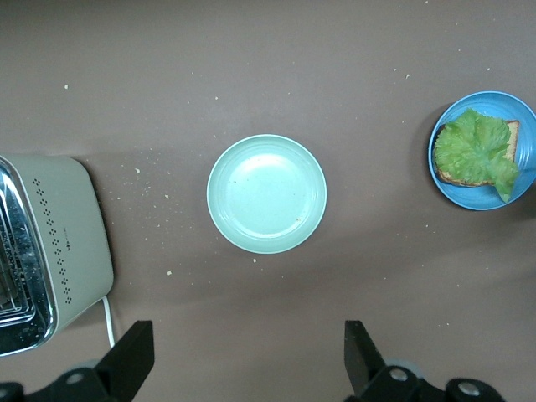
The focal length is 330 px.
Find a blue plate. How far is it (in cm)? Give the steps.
Location: (472, 196)
Endpoints: (481, 91), (481, 209)
Span in the image = 209 - 91 = 118 px
Physical span ≈ 20.0 cm
Distance from the camera = focal length * physical span / span in the image = 330 * 20.0 / 118 = 55.9 cm
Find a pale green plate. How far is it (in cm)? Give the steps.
Location: (268, 193)
Endpoints: (207, 206), (325, 182)
Span in the image = sqrt((325 - 207)^2 + (206 - 182)^2) = 120 px
Physical span ≈ 19.9 cm
Distance from the camera = focal length * physical span / span in the image = 330 * 19.9 / 120 = 54.7 cm
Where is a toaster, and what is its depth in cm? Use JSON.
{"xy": [68, 244], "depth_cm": 43.8}
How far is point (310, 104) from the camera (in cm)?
54.7
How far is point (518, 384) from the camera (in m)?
0.613
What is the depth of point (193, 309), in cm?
57.9
